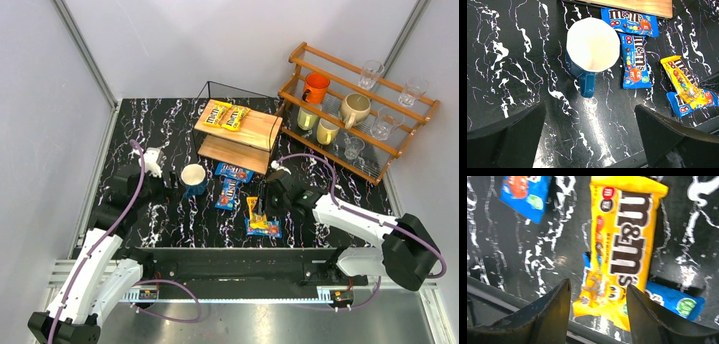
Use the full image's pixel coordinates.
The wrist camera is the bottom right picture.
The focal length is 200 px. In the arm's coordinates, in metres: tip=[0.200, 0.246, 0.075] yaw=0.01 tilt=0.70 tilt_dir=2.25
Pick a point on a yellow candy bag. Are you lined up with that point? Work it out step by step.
Yellow candy bag: at (624, 240)
Where the gripper would land if lowered vertically: (611, 276)
Offset right in the picture: about 0.007 m
Offset up in the picture: about 0.030 m
Picture right, in the arm's axes = (cos(yaw), sin(yaw)) = (cos(0.01), sin(0.01)) = (1.000, 0.010)
Picture up, in the arm's axes = (-sin(yaw), cos(yaw)) = (-0.010, 1.000)
Move = offset right * picture right + offset up * picture up = 0.007 * (1.000, 0.010) + 0.030 * (-0.010, 1.000) = (0.007, 0.030) m
Target = tip + move = (0.200, 0.246) + (0.007, 0.030) = (0.207, 0.276) m
Length of the move = sqrt(0.007^2 + 0.030^2) = 0.031 m
Lined up (within 0.02 m)? 0.031 >= 0.02, so no
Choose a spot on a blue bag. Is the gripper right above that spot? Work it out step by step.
Blue bag: at (679, 303)
Where the gripper would land if lowered vertically: (611, 276)
Offset right in the picture: about 0.056 m
Offset up in the picture: about -0.025 m
Picture right, in the arm's axes = (cos(yaw), sin(yaw)) = (cos(0.01), sin(0.01)) = (1.000, 0.010)
Picture up, in the arm's axes = (-sin(yaw), cos(yaw)) = (-0.010, 1.000)
Move = offset right * picture right + offset up * picture up = 0.056 * (1.000, 0.010) + (-0.025) * (-0.010, 1.000) = (0.056, -0.024) m
Target = tip + move = (0.200, 0.246) + (0.056, -0.024) = (0.256, 0.222) m
Length of the move = sqrt(0.056^2 + (-0.024)^2) = 0.061 m
Lined up (within 0.02 m)? 0.061 >= 0.02, so no
